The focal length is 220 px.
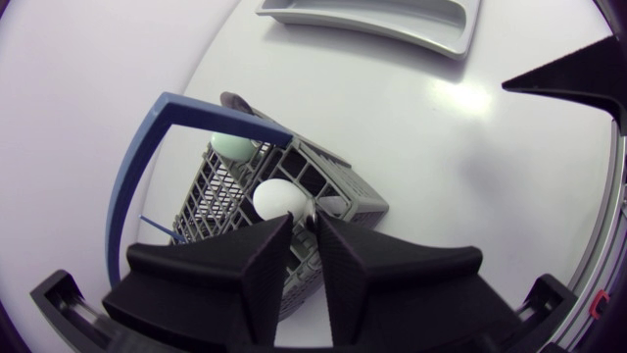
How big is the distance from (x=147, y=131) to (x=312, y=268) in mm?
118

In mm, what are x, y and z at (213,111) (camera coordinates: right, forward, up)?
(-45, 102, 24)

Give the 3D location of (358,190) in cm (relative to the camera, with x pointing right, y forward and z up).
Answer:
(4.0, 16.2, -2.3)

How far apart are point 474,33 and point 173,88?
70.1 centimetres

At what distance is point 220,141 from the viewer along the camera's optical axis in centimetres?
15.4

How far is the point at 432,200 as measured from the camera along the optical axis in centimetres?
19.5

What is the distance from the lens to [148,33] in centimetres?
40.8

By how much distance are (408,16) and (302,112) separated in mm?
212

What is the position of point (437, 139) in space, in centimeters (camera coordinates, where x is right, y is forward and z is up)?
(14.0, 20.3, 2.1)

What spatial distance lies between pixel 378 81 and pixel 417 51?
6.8cm

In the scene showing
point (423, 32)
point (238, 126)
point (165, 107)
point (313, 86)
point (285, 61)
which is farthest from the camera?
point (285, 61)

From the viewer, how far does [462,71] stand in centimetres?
19.3

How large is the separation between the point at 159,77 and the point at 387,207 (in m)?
0.633

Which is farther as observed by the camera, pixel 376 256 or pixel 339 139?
pixel 339 139

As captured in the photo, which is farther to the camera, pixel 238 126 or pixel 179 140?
pixel 179 140

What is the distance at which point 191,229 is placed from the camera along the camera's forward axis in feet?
0.656

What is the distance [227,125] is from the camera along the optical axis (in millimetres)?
112

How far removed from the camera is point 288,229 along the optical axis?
96 mm

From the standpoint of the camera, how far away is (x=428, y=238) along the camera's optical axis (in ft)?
0.617

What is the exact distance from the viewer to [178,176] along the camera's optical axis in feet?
1.564

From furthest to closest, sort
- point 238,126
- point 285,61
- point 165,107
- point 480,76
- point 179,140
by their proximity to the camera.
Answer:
point 179,140 > point 285,61 > point 480,76 > point 238,126 > point 165,107

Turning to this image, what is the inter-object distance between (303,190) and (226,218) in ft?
0.255

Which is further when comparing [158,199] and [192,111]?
[158,199]
